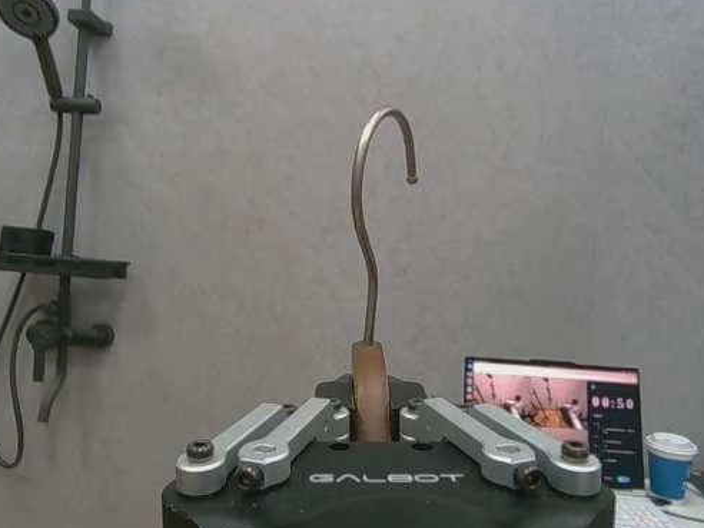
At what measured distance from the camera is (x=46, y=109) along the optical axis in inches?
52.27

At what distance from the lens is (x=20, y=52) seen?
1330 millimetres

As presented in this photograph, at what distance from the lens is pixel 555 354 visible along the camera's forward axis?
127.1cm

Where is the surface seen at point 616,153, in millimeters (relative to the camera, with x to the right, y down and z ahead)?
(586, -245, 1257)

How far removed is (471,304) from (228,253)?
570 mm

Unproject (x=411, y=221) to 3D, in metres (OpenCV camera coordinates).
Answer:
(0.135, -0.097, 1.285)

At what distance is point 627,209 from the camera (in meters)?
1.257

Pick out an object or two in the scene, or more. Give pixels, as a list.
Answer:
- hanger (369, 381)

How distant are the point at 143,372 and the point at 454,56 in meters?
1.028

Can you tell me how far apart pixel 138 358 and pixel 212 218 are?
378mm

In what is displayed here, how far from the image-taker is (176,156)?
131.2cm

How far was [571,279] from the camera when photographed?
1266 mm

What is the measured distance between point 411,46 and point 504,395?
0.788 m

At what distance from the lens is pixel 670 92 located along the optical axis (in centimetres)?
124.9

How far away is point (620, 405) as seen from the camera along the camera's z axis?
1.098 m
